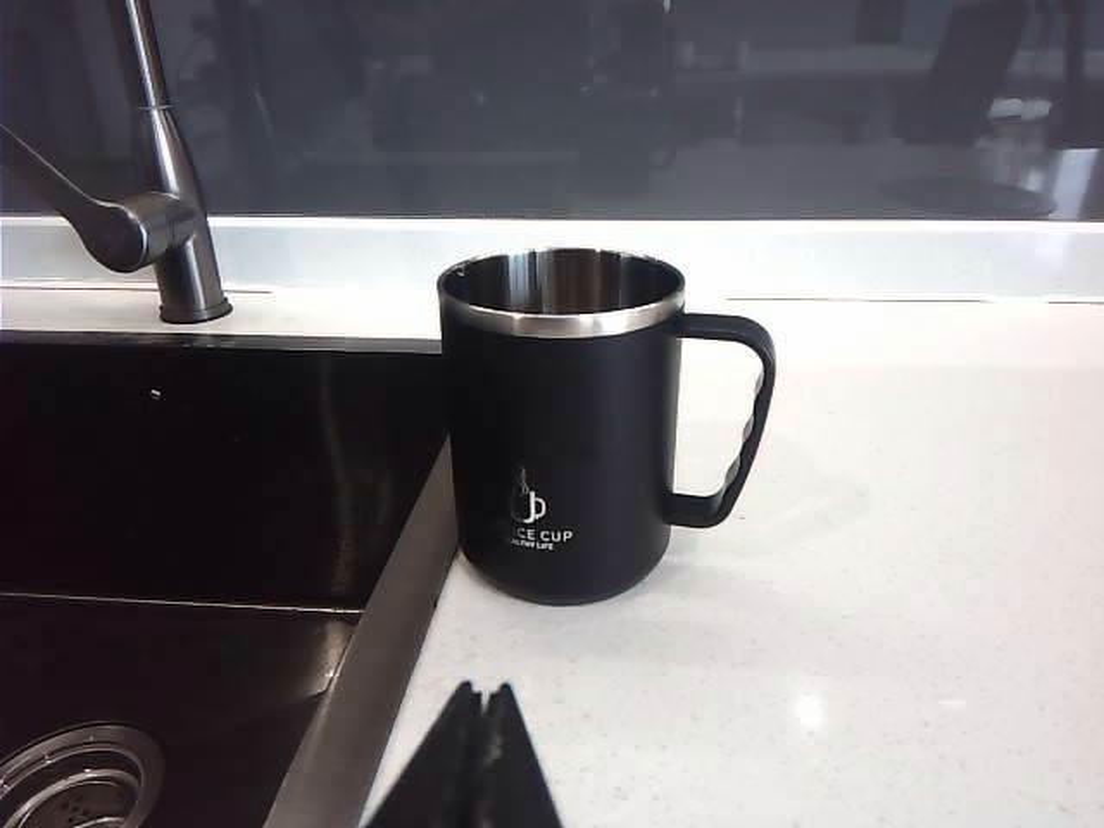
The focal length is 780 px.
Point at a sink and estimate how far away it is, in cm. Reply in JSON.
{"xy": [192, 501], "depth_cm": 54.0}
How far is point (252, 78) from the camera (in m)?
0.575
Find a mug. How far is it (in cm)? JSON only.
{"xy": [564, 433], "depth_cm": 24.2}
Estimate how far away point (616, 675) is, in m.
0.247
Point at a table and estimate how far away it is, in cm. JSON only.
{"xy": [897, 571], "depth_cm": 29.6}
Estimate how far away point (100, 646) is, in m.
0.539
